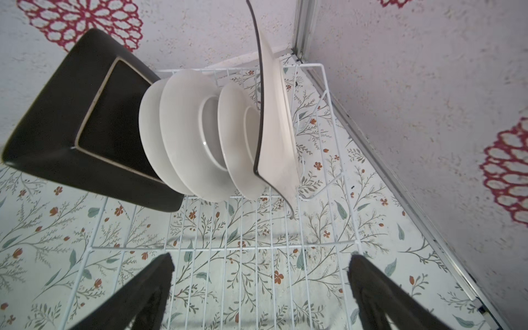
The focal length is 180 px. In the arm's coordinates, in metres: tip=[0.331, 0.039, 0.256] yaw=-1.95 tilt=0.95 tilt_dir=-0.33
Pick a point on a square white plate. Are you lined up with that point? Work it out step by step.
Square white plate: at (277, 128)
Spot straight below the gripper: (270, 264)
Error right in the image ≈ 0.014 m
Error up in the image ≈ 0.102 m
Image right, in the arm's axes = (cos(yaw), sin(yaw)) = (cos(-1.95), sin(-1.95)) = (-0.370, -0.929)
Image up, in the arm's axes = (-sin(yaw), cos(yaw)) = (0.929, -0.370)
Move = error right × image right + error up × image up = 0.014 × (-0.370, -0.929) + 0.102 × (0.929, -0.370) = (0.090, -0.051) m
Target = tip + move = (0.331, 0.039) + (0.090, -0.051) = (0.421, -0.012) m
Distance to move = √(0.090² + (-0.051)²) = 0.103 m
Lined up (within 0.02 m)? 0.103 ≥ 0.02, so no
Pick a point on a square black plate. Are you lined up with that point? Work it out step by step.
Square black plate: at (85, 120)
Spot straight below the gripper: (270, 264)
Error right in the image ≈ -0.195 m
Error up in the image ≈ 0.132 m
Image right, in the arm's axes = (cos(yaw), sin(yaw)) = (cos(-1.95), sin(-1.95)) = (-0.370, -0.929)
Image up, in the arm's axes = (-sin(yaw), cos(yaw)) = (0.929, -0.370)
Move = error right × image right + error up × image up = -0.195 × (-0.370, -0.929) + 0.132 × (0.929, -0.370) = (0.195, 0.132) m
Target = tip + move = (0.331, 0.039) + (0.195, 0.132) = (0.526, 0.171) m
Distance to move = √(0.195² + 0.132²) = 0.235 m
Lined up (within 0.02 m)? 0.235 ≥ 0.02, so no
